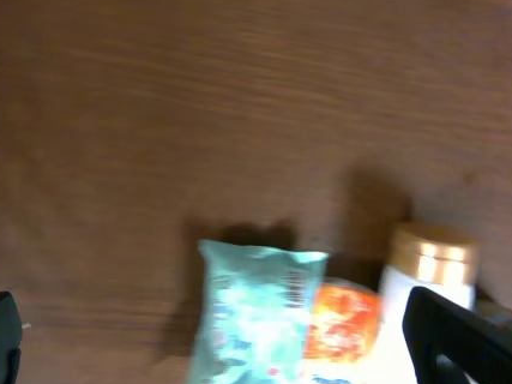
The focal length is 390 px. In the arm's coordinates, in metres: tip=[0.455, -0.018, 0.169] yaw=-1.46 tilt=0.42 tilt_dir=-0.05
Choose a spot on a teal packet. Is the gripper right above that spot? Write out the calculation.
Teal packet: at (263, 280)
Spot straight below the gripper: (195, 211)
Gap right in the picture ≈ 0.043 m
Gap up in the picture ≈ -0.039 m
Picture right, in the arm's axes = (cos(yaw), sin(yaw)) = (cos(-1.46), sin(-1.46)) = (0.111, -0.994)
Picture up, in the arm's axes = (-sin(yaw), cos(yaw)) = (0.994, 0.111)
Move = gap right × picture right + gap up × picture up = 0.043 × (0.111, -0.994) + (-0.039) × (0.994, 0.111) = (-0.034, -0.047) m
Goal = tip + move = (0.455, -0.018) + (-0.034, -0.047) = (0.421, -0.065) m
Length of the move = √((-0.034)² + (-0.047)²) = 0.058 m
Lined up (within 0.02 m)? 0.058 ≥ 0.02, so no
